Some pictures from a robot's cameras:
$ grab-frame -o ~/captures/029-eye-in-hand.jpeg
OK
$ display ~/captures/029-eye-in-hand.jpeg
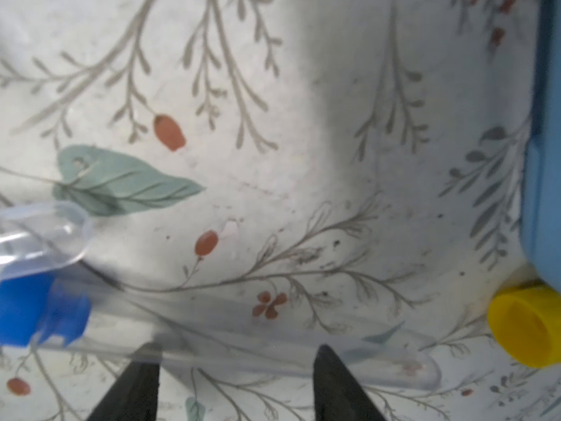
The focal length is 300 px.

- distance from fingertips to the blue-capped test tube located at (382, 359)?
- 75 mm in a straight line.
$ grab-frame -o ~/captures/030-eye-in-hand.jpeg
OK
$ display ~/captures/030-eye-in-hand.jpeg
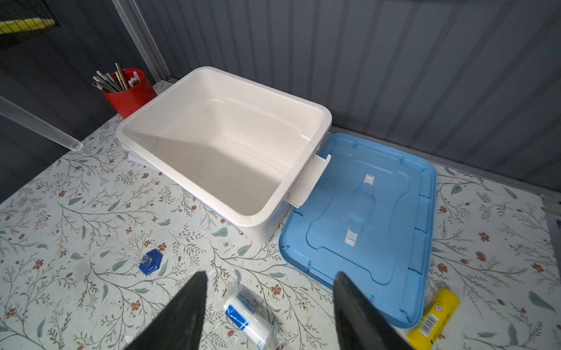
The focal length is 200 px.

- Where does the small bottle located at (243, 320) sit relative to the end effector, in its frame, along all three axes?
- 39 mm to the left, 238 mm down and 109 mm forward in the gripper frame.
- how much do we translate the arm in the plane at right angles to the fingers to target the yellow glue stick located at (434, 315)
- Translate 244 mm to the right and 221 mm down.
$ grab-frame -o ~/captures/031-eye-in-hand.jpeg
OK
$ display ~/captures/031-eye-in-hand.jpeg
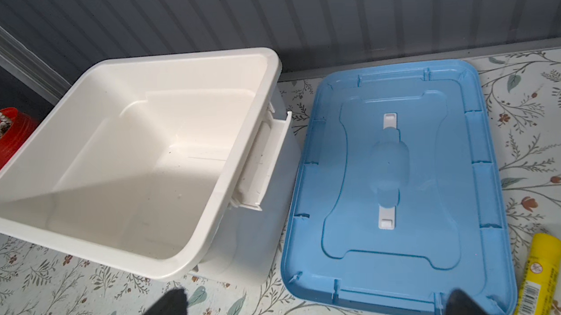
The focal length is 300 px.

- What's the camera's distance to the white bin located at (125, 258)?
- It's about 233 mm away.
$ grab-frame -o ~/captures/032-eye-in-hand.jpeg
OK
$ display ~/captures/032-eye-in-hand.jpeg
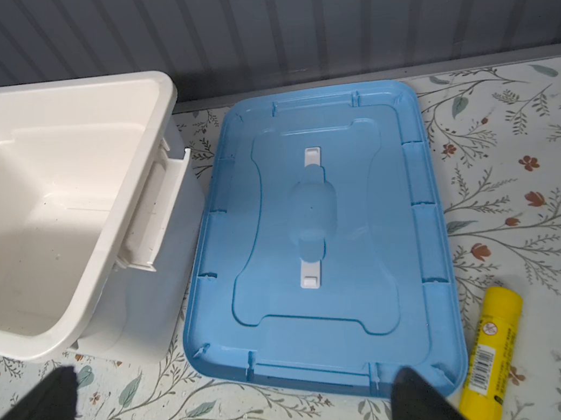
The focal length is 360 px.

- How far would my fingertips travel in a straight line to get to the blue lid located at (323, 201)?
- Roughly 323 mm.
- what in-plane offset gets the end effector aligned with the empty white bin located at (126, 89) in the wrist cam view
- That's 98 mm to the left and 4 mm up.
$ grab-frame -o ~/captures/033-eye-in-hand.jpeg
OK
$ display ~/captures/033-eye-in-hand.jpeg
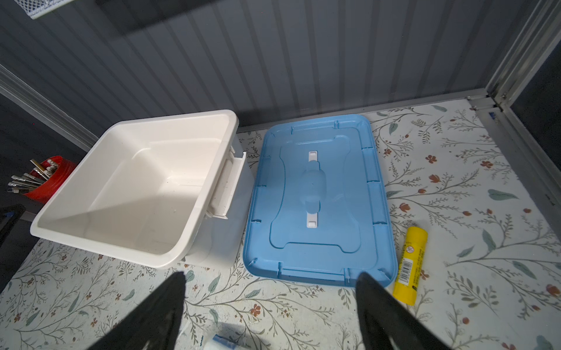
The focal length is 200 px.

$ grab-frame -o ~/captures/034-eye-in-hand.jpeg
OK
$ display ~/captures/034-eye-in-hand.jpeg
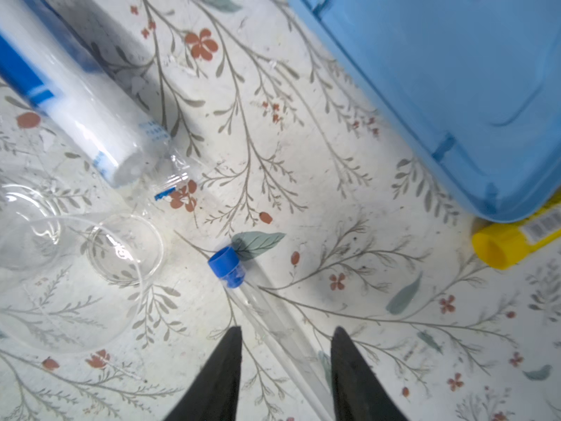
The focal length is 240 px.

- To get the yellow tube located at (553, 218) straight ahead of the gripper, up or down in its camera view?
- Direction: up.
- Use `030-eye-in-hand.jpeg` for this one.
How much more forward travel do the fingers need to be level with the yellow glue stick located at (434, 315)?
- That'd be 104 mm.
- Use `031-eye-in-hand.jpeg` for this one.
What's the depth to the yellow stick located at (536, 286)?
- I'd say 268 mm.
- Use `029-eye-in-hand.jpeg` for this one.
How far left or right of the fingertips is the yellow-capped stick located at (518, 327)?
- About 112 mm to the right, I think.
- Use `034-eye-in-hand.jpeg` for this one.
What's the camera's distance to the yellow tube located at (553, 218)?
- Close to 147 mm.
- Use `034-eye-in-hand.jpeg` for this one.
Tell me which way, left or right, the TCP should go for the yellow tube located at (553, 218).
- Pretty sure it's right.
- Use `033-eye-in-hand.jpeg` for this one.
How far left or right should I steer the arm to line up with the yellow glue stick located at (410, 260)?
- Roughly 194 mm to the right for the yellow glue stick located at (410, 260).
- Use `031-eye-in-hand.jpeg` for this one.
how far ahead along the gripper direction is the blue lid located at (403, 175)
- Around 260 mm to go.
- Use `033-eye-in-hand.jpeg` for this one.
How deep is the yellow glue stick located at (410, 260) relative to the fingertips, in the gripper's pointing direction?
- It's 124 mm.
